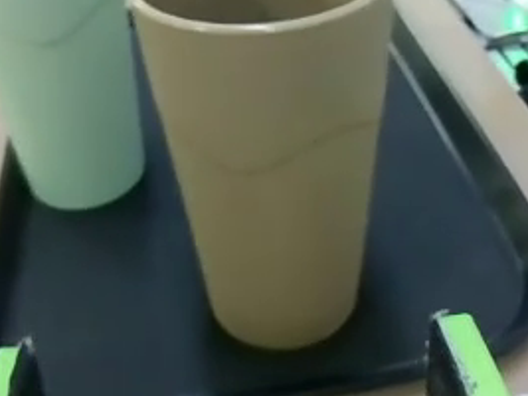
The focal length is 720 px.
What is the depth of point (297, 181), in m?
0.227
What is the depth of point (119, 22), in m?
0.337
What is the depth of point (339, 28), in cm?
19.7
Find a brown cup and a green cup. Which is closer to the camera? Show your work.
Brown cup: pixel (265, 149), depth ≈ 21.8 cm
Green cup: pixel (48, 36), depth ≈ 31.2 cm
Depths: 21.8 < 31.2
Answer: brown cup
